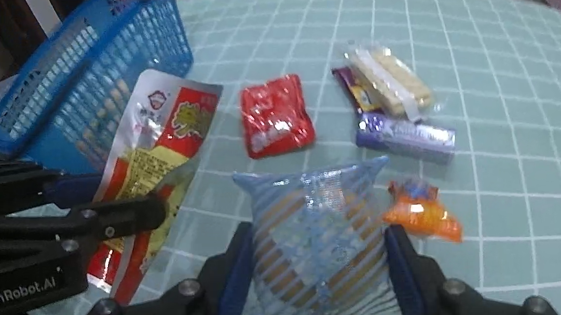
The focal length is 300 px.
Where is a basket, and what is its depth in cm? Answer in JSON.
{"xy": [99, 75], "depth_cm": 17.5}
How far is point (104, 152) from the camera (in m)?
0.197
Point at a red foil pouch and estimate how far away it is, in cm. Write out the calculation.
Location: (275, 116)
Endpoints: (242, 127), (306, 108)
Span in pixels = sqrt((306 - 242)^2 + (127 - 108)^2) = 67 px
Real span: about 5.8 cm
Depth = focal length * real span / span in pixels = 300 * 5.8 / 67 = 26.0 cm
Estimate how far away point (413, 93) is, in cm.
23.4
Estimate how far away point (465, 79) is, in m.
0.268
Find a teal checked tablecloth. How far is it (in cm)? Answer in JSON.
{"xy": [539, 114], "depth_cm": 23.5}
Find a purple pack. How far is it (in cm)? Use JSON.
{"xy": [405, 136], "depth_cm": 22.4}
